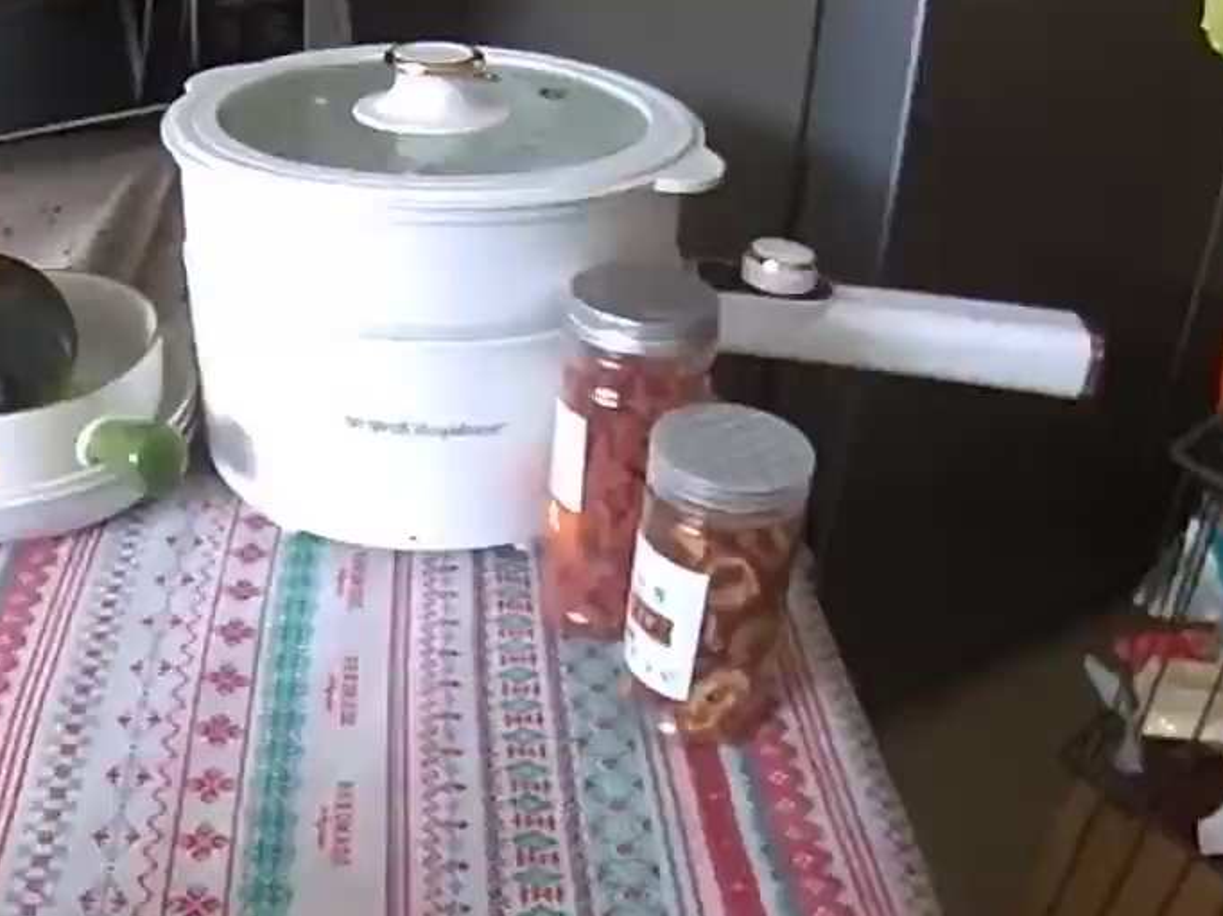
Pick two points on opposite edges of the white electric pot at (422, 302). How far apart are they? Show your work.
Physical size ≈ 22.9 cm
Opposite edges: (436, 42), (466, 550)
Size in the image = √((466 − 436)² + (550 − 42)²) = 509 px
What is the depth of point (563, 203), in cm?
48.8
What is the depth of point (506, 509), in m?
0.583
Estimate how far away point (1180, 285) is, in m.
0.944
